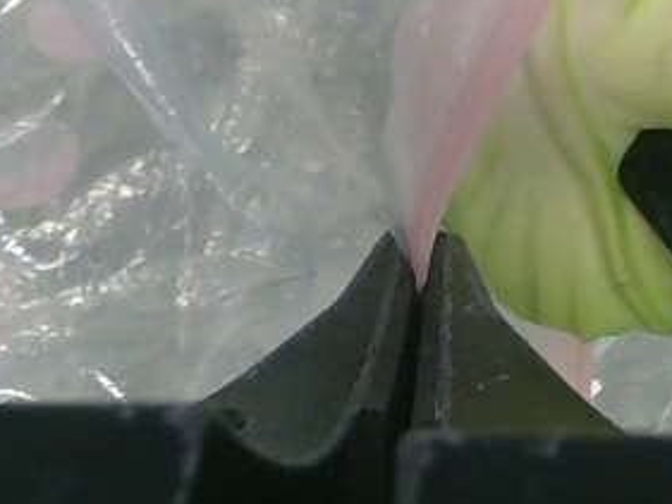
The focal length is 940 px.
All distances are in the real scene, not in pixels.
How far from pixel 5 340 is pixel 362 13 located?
146mm

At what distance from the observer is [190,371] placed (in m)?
0.318

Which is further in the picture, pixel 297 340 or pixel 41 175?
pixel 41 175

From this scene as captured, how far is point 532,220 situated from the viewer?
171 millimetres

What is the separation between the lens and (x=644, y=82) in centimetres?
14.9

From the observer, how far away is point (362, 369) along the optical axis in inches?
3.61

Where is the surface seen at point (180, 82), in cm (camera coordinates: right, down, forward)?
(-4.7, -5.2, 29.0)

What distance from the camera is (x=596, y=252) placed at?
169 mm

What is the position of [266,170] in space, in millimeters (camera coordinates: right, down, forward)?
(-21, -26, 296)

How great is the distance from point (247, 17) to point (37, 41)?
2.38 inches

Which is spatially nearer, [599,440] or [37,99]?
[599,440]

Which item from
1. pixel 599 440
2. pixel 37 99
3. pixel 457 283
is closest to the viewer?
pixel 599 440

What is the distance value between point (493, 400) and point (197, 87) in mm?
224

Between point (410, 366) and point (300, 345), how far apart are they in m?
0.012

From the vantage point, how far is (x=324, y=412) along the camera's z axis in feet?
0.264

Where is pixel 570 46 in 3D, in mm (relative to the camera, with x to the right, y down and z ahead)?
(40, -35, 154)

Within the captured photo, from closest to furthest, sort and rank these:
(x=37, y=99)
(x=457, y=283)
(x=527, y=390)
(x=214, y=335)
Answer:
1. (x=527, y=390)
2. (x=457, y=283)
3. (x=37, y=99)
4. (x=214, y=335)

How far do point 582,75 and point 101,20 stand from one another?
0.569 ft

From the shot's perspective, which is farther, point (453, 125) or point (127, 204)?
point (127, 204)

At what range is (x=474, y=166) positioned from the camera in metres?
0.170

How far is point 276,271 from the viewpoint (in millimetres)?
308

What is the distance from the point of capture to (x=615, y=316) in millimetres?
173
